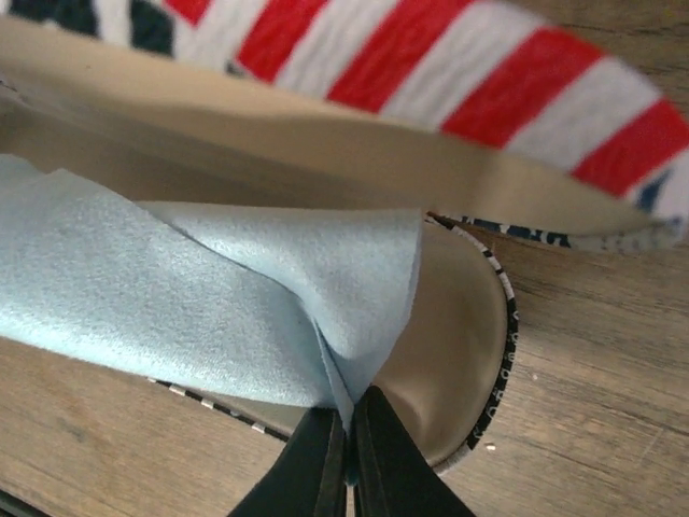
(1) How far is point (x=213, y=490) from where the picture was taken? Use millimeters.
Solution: 176
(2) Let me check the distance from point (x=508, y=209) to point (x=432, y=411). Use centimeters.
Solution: 5.5
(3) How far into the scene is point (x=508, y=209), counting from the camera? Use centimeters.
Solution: 9.2
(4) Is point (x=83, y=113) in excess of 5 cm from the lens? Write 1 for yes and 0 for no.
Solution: 1
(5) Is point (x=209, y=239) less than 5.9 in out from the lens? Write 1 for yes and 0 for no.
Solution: 1
